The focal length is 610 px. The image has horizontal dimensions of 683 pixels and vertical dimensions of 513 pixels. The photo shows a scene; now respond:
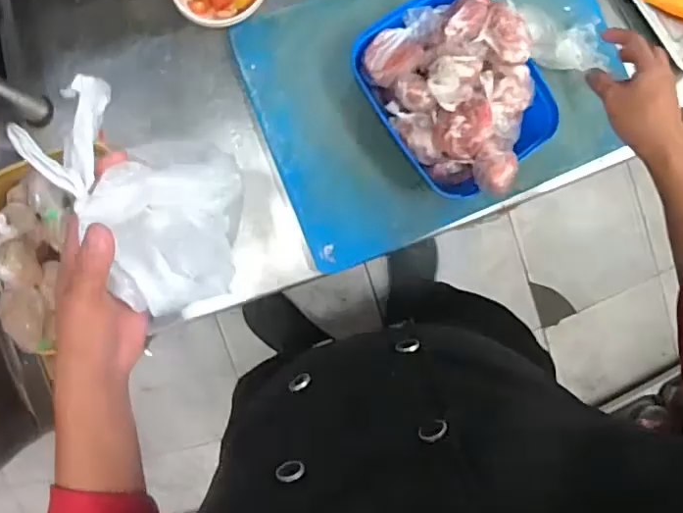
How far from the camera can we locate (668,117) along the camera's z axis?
47.2 cm

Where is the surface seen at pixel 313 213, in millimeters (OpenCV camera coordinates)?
(-30, -47, 657)

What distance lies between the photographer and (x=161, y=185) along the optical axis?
401 millimetres

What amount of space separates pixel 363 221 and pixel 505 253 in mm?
972

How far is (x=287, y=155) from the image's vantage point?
654mm

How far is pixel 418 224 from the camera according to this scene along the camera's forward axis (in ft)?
2.195

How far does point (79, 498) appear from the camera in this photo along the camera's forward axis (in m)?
0.397

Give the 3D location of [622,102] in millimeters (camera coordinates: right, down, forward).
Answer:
(258, -136, 499)

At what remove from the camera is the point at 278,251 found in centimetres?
68.0

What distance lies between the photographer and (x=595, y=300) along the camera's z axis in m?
1.615

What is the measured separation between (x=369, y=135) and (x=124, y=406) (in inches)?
15.53

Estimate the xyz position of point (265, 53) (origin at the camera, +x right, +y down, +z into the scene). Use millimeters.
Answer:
(-87, -225, 649)

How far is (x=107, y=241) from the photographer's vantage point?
0.345 m

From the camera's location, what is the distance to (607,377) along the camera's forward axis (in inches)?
64.11
